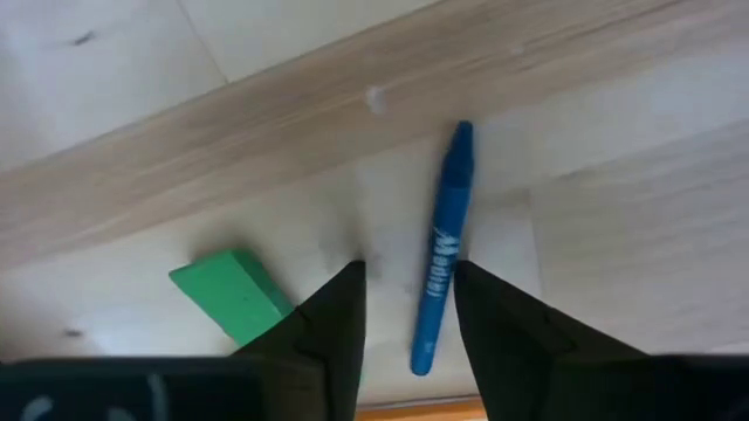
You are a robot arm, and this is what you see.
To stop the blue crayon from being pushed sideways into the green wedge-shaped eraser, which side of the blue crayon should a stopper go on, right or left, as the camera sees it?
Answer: left
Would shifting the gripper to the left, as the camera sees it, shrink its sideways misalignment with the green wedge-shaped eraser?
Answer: yes
